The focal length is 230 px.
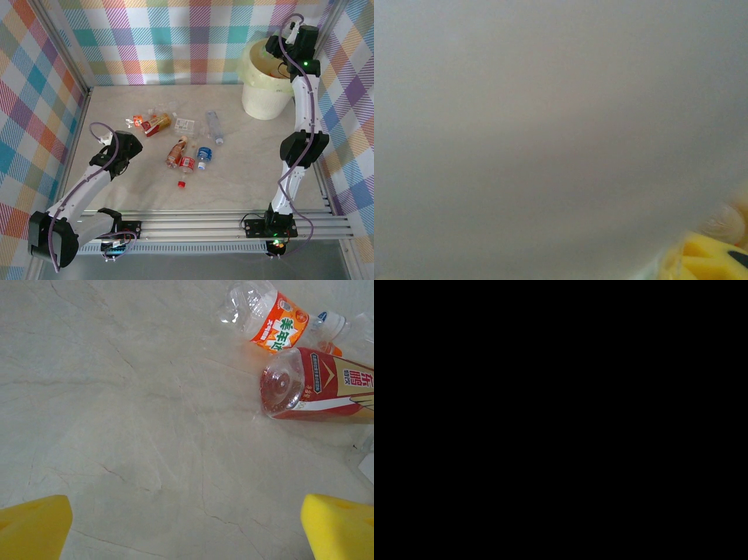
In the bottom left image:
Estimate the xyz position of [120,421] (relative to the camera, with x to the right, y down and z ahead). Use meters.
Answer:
(-0.062, 0.002, 0.212)

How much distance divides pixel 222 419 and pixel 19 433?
0.185 m

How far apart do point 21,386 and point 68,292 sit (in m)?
0.108

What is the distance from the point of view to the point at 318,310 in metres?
0.321

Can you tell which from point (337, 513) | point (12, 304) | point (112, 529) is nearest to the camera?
point (337, 513)

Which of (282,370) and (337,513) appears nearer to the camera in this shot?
(337,513)

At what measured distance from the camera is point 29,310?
0.213m

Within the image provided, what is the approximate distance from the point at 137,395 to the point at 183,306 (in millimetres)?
120

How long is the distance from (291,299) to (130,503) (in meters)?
0.326

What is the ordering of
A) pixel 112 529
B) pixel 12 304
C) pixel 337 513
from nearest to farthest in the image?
pixel 337 513 → pixel 112 529 → pixel 12 304

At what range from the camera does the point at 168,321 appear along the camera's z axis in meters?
0.252

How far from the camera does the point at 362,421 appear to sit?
24.6cm

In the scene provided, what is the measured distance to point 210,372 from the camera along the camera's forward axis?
251 mm

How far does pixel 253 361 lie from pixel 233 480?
0.455 feet

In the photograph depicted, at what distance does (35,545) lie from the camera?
0.072 meters

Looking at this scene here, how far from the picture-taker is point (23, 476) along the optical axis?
0.595 feet

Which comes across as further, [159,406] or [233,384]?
[233,384]

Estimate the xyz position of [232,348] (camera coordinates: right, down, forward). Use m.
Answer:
(0.053, -0.082, 0.266)

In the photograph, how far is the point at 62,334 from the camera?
0.711ft

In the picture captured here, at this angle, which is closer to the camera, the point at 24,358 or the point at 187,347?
the point at 24,358

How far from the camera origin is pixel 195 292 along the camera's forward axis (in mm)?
271

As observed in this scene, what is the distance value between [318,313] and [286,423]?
7.02 inches

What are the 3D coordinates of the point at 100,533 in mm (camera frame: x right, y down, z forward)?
(-71, 94, 187)
